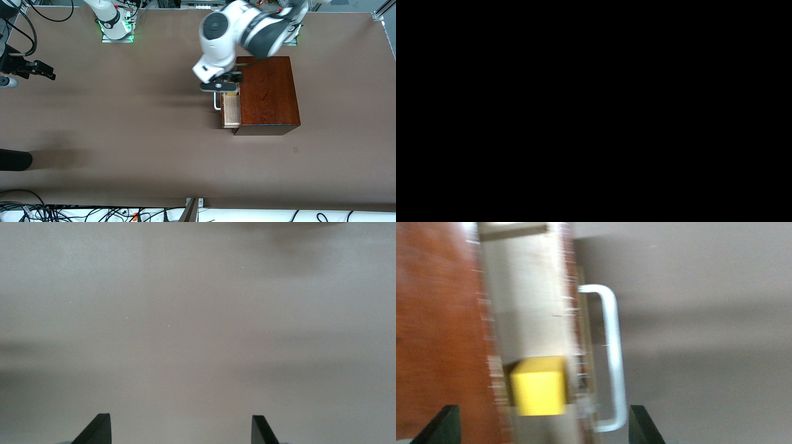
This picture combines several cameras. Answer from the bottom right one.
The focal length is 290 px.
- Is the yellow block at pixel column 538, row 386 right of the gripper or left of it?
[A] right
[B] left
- [B]
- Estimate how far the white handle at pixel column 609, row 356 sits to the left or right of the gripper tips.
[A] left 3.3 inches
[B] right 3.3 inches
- [B]
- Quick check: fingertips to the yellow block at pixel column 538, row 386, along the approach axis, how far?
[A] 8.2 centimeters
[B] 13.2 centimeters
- [B]
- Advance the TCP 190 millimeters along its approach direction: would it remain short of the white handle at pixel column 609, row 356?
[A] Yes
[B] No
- [A]
